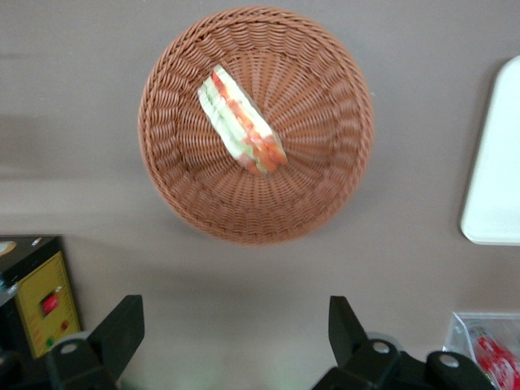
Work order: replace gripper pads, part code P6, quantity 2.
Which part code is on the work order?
P6
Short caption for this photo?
Robot gripper above a tabletop
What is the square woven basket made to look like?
The woven basket is round, not square, and it looks like wicker.
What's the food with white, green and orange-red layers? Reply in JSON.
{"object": "sandwich"}
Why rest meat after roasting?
Resting lets the juices redistribute so the meat stays moist when cut.
For the gripper to line up with the sandwich at x=241, y=122, what vertical move in the end effector's frame is needed? Use cm. Answer in JSON. Use signs: + is up.
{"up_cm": 10.4}
